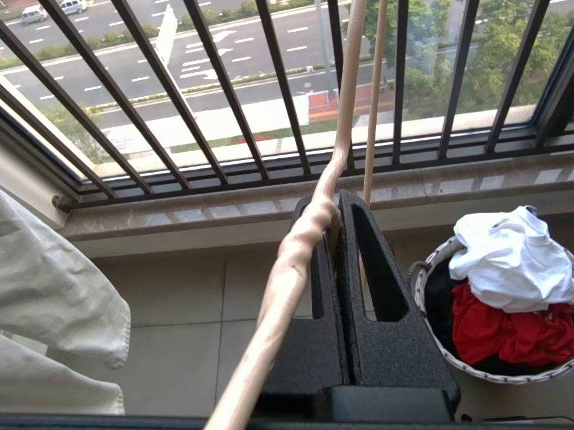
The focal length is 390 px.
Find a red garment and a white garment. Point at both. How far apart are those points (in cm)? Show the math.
Red garment: at (532, 338), depth: about 82.6 cm
White garment: at (513, 263), depth: about 83.0 cm
Offset across the image: about 16.5 cm
Depth offset = 83.0 - 82.6 = 0.4 cm
Straight-line distance = sqrt(offset across the image^2 + depth offset^2) = sqrt(16.5^2 + 0.4^2) = 16.5 cm
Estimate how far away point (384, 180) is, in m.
1.225
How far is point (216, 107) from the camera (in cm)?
101.5
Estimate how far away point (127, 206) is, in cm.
135.6
